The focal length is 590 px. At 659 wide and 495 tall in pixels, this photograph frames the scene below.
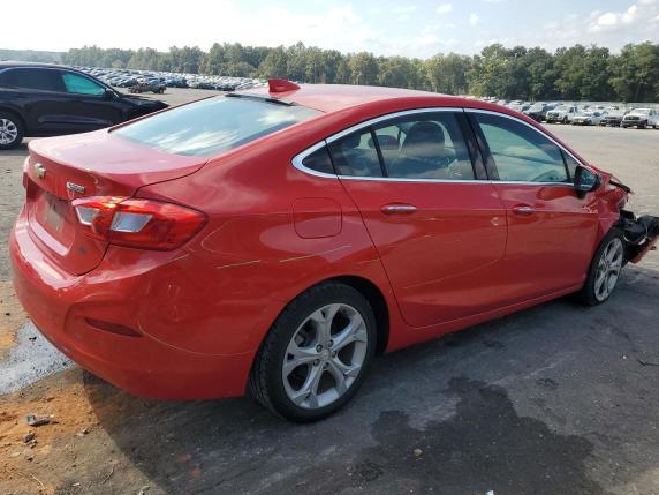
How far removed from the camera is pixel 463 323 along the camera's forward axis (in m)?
3.70

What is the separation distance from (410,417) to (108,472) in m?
1.49

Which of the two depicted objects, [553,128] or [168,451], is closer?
[168,451]

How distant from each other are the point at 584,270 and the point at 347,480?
2.91 meters

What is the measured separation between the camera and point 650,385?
364cm

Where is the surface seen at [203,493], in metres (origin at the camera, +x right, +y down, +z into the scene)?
(-0.53, 1.03, 2.49)

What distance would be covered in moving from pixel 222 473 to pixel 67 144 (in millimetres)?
1905

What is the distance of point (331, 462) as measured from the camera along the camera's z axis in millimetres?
2728

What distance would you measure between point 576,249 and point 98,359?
135 inches

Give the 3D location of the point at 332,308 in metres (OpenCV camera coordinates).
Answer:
(0.01, 0.30, 2.92)

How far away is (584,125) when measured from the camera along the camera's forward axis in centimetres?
4485

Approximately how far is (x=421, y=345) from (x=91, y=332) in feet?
7.33

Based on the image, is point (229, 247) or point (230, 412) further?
point (230, 412)

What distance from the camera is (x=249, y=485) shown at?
8.36ft

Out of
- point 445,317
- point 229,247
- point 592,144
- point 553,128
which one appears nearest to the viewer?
point 229,247

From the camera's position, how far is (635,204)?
9.14m

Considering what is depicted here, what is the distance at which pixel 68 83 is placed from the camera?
11.6m

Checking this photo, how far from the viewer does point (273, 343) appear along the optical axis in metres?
2.71

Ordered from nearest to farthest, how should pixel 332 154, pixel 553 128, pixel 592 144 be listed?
pixel 332 154
pixel 592 144
pixel 553 128

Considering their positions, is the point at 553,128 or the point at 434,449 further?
the point at 553,128

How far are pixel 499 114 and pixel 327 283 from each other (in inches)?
73.2

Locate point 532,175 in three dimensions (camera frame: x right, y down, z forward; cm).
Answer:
(138, -48, 399)

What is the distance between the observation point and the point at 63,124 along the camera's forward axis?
11646mm
